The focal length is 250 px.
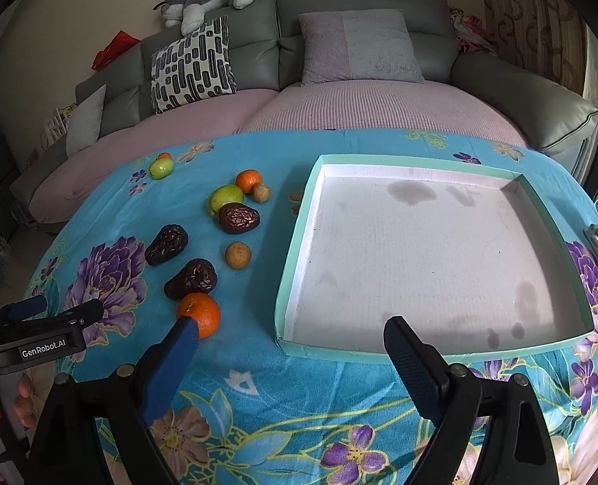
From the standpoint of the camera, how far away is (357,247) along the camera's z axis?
22.9cm

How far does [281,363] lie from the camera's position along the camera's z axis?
0.17 metres

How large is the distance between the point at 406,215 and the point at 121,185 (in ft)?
1.73

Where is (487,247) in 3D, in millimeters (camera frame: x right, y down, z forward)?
(193, 3, 201)

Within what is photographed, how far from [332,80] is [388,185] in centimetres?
59.9

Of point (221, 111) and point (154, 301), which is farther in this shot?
point (221, 111)

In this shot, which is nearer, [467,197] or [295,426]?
[295,426]

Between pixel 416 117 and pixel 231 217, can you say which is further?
pixel 416 117

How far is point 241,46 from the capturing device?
0.83 m

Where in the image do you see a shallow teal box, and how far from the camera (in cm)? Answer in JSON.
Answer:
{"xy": [425, 255], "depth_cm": 21.0}

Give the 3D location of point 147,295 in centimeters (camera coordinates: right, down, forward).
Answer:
(-16.1, 5.5, 22.6)

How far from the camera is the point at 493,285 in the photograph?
17.4 centimetres

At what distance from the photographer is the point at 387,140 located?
36.8 centimetres

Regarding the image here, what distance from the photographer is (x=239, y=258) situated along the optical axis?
22.5 cm

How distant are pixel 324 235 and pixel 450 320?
14.2 centimetres

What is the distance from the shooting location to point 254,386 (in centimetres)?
15.6

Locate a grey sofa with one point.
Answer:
[429,40]

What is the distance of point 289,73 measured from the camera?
85.4 cm

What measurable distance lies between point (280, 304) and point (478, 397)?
0.458 ft
